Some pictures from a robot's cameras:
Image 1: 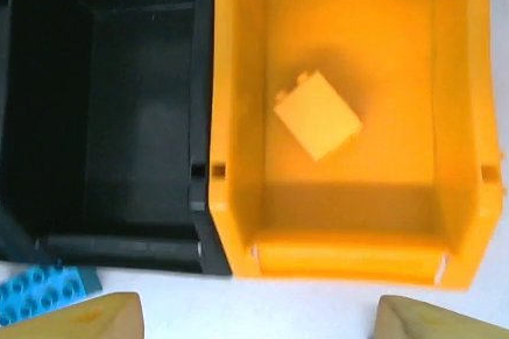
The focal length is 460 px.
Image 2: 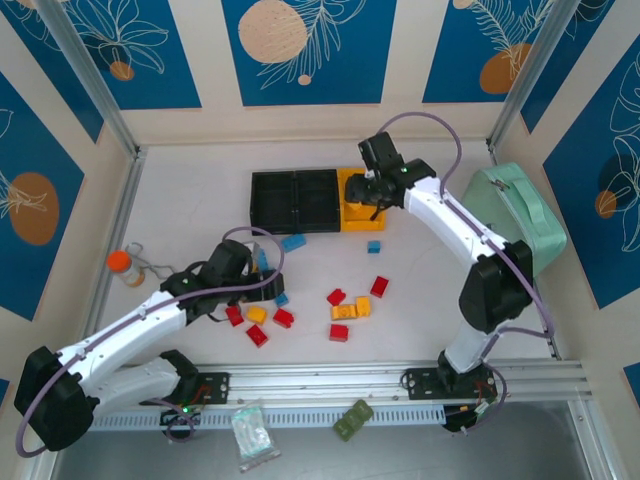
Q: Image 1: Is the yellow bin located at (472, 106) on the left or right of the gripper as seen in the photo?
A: right
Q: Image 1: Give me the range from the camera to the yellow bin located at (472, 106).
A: approx. 7.4 inches
